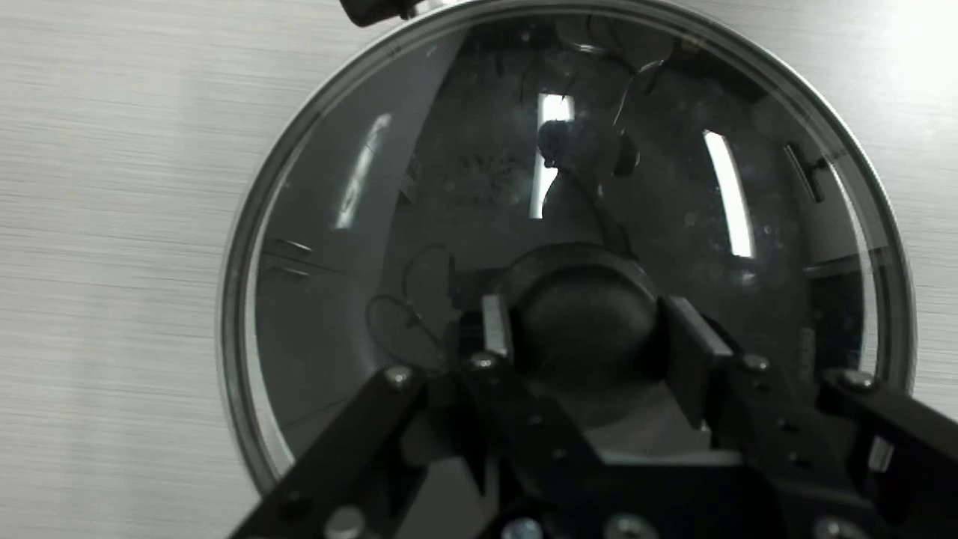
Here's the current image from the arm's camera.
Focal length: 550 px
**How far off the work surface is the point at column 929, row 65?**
Roughly 0.000 meters

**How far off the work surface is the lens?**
Roughly 0.331 meters

